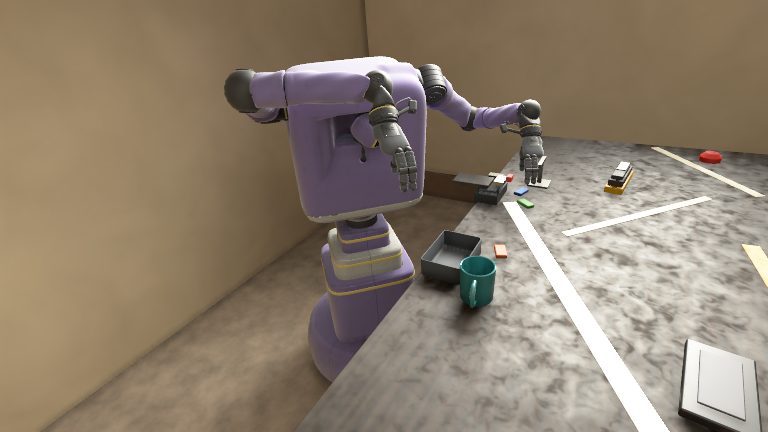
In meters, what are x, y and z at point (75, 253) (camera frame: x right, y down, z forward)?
(-1.192, 0.145, 1.520)

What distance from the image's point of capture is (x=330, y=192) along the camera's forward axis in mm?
1220

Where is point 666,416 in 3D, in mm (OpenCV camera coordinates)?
(455, 323, 633)

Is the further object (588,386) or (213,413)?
(213,413)

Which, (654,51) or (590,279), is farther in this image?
(654,51)

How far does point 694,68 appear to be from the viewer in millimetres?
2018

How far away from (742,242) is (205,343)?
2064 millimetres

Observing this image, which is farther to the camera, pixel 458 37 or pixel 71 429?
pixel 458 37

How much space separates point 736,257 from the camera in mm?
982

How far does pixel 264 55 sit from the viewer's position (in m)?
2.123

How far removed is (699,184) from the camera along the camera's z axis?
4.429ft

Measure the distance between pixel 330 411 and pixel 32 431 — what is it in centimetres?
157.5

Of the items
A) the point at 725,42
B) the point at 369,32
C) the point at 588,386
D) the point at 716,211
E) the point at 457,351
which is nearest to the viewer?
the point at 588,386

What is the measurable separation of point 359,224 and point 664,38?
1892mm

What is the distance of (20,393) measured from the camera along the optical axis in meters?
1.449

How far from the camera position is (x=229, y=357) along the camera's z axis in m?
1.798

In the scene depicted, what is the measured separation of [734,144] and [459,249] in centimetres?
196.2

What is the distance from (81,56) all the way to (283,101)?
1.114m

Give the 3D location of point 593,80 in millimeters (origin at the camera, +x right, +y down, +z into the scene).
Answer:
(1207, -781, 2265)

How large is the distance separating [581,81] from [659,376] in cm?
203.6

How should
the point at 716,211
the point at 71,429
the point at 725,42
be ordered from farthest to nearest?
the point at 725,42 → the point at 71,429 → the point at 716,211

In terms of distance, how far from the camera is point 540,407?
2.171ft

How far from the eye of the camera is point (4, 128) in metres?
1.278
